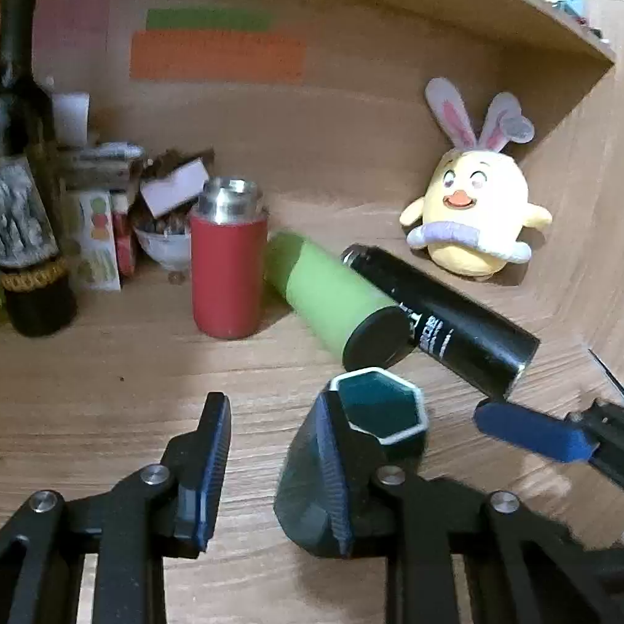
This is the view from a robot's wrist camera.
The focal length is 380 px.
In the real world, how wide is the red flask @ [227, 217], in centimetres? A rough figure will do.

6 centimetres

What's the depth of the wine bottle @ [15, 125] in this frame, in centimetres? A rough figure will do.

20 centimetres

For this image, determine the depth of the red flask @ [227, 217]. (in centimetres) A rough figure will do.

27 centimetres

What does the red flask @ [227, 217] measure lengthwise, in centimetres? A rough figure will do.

13 centimetres

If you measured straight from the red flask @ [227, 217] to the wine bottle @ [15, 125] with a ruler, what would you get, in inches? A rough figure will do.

7 inches

